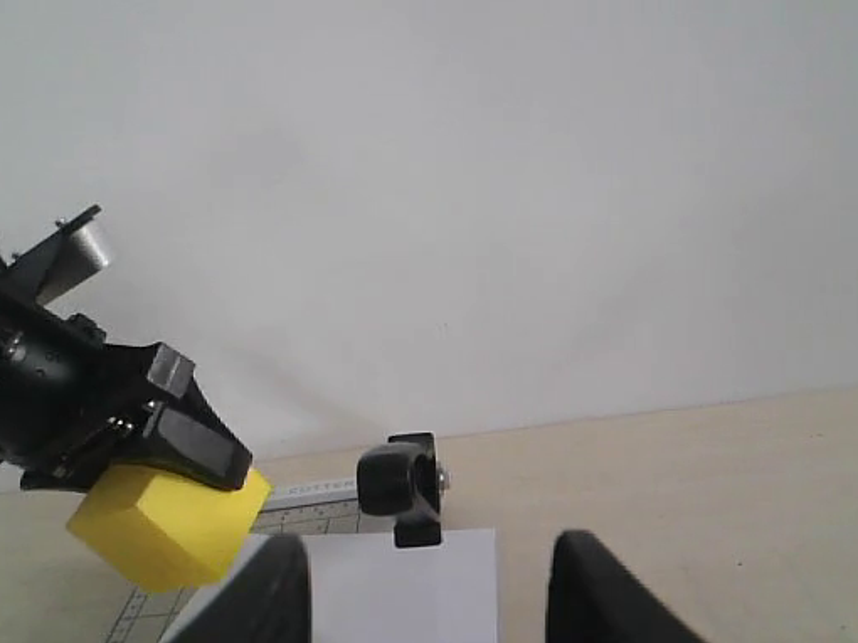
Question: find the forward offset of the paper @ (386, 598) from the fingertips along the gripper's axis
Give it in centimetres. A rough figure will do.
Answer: 28 centimetres

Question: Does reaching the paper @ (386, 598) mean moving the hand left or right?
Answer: left

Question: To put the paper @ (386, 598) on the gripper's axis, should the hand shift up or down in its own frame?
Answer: down

